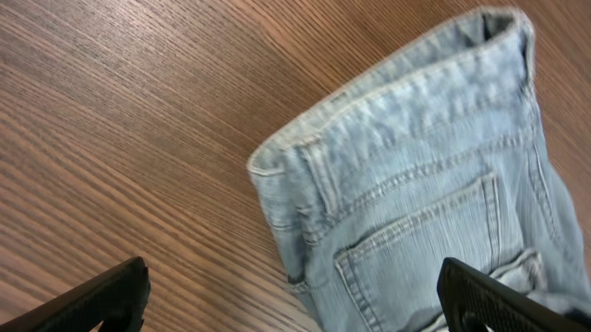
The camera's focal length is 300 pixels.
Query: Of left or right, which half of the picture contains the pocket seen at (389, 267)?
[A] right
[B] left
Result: [A] right
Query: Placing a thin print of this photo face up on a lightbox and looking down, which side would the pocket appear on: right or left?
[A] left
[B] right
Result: [B] right
